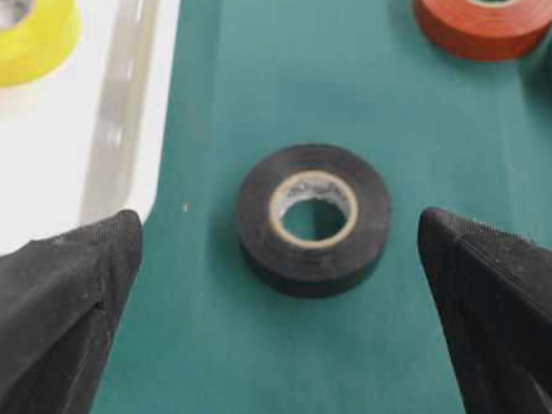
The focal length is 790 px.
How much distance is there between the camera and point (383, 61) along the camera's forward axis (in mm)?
397

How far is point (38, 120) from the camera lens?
38.0 centimetres

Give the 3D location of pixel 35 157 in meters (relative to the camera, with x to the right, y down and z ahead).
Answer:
(-0.113, -0.023, 0.370)

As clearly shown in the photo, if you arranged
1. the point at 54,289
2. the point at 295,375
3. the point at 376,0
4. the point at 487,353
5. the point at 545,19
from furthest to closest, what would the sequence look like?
the point at 376,0 > the point at 545,19 > the point at 295,375 > the point at 487,353 > the point at 54,289

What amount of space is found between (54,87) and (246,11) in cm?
10.6

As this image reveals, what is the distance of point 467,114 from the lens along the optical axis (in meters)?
0.381

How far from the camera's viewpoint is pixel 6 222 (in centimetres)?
35.4

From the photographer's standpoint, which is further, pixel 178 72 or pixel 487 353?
pixel 178 72

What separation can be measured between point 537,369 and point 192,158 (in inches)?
10.89

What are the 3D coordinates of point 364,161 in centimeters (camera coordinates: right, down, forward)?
(3.9, -2.0, 34.7)

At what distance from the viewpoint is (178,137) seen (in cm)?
37.6

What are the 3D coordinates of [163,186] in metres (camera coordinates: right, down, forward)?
(-0.051, -0.009, 0.363)

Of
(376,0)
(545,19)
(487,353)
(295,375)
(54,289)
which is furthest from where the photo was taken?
(376,0)

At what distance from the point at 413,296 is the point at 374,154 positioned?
7.2 centimetres

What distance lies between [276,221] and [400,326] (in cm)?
6.8

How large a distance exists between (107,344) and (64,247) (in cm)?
2.3

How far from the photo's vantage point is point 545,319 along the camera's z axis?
0.104m

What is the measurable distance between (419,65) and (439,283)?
263 millimetres

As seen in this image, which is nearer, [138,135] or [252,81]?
[138,135]

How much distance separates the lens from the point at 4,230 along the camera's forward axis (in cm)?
35.2

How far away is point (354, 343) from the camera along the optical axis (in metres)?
0.327

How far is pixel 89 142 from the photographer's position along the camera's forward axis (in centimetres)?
37.4

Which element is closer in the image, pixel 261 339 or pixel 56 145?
pixel 261 339
